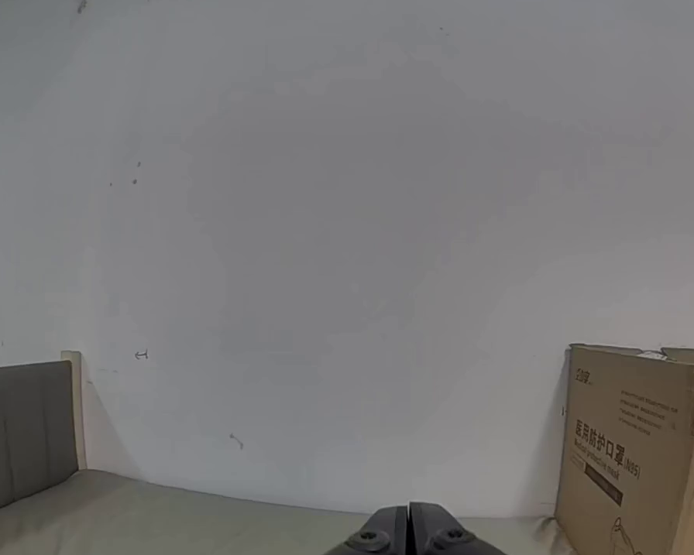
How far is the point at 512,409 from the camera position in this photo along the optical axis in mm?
1081

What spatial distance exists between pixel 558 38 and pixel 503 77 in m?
0.251

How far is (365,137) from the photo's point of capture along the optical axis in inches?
48.37

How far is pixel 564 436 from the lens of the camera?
1.038 metres

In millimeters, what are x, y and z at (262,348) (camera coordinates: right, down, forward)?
(-240, 195, 1213)

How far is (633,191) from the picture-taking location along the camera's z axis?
1073mm

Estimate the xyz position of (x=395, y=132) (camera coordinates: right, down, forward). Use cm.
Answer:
(12.9, -41.5, 121.6)

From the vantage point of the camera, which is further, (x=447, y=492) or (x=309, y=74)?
(x=309, y=74)

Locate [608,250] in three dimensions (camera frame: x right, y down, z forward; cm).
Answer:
(71.7, -8.8, 107.2)

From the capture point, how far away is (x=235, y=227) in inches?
49.78

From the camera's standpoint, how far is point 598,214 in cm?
108.7

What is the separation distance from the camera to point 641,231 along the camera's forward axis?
1.057 metres

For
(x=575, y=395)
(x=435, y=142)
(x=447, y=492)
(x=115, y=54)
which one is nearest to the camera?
(x=575, y=395)

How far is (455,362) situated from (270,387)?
515 millimetres

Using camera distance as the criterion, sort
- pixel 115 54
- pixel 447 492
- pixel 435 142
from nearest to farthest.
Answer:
pixel 447 492 < pixel 435 142 < pixel 115 54

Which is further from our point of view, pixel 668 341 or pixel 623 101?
pixel 623 101

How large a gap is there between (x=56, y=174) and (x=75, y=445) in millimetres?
957

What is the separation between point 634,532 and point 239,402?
103.7 cm

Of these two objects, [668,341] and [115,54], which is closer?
[668,341]

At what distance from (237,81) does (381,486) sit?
1.300m

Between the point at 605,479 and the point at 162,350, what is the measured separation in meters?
1.236

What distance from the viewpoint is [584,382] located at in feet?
3.087

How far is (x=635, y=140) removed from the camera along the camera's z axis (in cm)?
108.5
